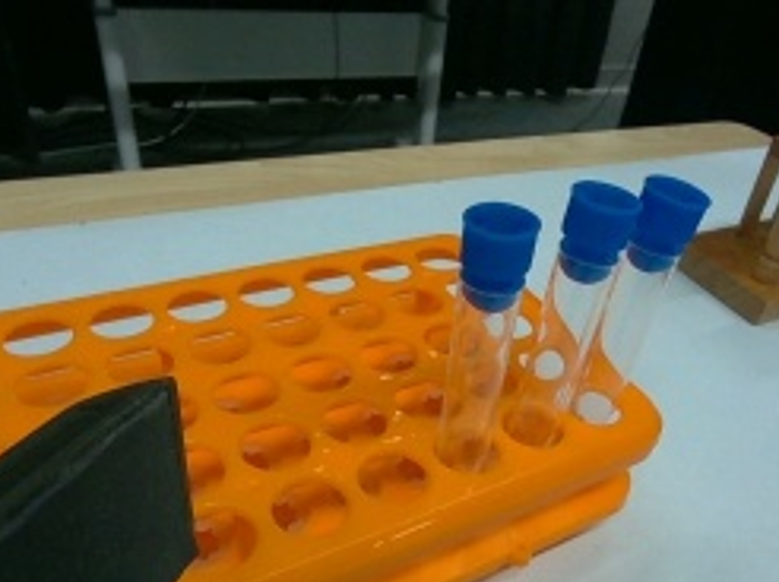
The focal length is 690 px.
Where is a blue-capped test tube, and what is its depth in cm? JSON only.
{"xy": [498, 241], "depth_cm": 13.8}
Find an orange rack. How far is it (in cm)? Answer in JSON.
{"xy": [349, 529], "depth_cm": 15.9}
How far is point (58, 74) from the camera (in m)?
1.836
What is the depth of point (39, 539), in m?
0.060
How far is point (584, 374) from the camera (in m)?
0.189
